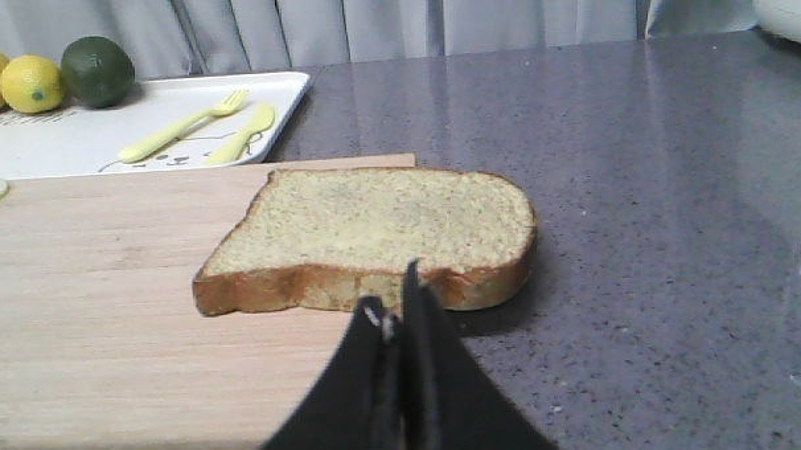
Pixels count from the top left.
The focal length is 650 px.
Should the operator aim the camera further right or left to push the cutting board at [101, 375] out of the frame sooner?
Right.
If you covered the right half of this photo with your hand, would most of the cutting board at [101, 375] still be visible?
Yes.
